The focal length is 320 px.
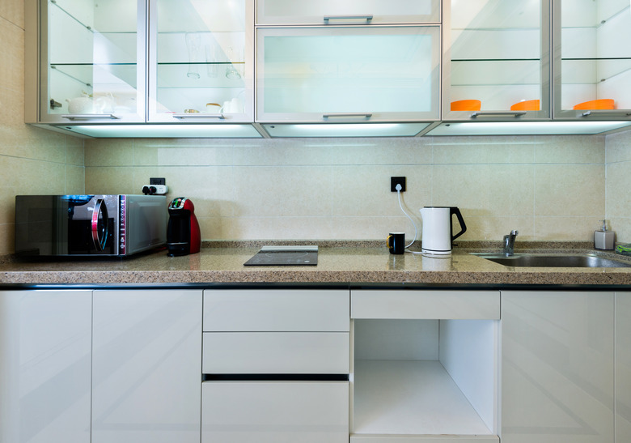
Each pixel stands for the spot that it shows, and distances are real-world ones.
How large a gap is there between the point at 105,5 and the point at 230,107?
2.64 ft

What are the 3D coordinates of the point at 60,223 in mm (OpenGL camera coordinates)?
(-1109, -11, -1374)

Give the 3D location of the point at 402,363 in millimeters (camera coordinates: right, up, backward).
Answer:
(488, -795, -1775)

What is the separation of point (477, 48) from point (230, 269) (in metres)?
1.53

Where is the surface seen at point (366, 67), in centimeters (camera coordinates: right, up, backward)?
(24, 74, -152)

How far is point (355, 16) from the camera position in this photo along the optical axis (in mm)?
1439

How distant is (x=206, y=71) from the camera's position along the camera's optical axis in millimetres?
1562

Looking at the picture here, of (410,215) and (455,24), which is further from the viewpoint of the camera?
(410,215)

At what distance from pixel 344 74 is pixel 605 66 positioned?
1247mm

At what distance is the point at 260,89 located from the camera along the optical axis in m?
1.47

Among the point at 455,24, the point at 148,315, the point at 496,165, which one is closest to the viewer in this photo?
the point at 148,315

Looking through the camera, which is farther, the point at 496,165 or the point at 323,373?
the point at 496,165

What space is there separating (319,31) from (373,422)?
5.61 ft

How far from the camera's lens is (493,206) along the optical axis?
1814 millimetres

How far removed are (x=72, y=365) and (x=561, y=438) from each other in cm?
185

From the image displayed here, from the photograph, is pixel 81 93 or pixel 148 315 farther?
pixel 81 93

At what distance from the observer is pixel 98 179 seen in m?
1.86

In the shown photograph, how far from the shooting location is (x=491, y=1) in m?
1.52

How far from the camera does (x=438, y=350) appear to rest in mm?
1807

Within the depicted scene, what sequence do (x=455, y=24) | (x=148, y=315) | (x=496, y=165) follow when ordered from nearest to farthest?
(x=148, y=315)
(x=455, y=24)
(x=496, y=165)

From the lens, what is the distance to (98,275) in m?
1.17

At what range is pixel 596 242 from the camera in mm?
1749

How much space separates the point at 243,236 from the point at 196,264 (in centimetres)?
54
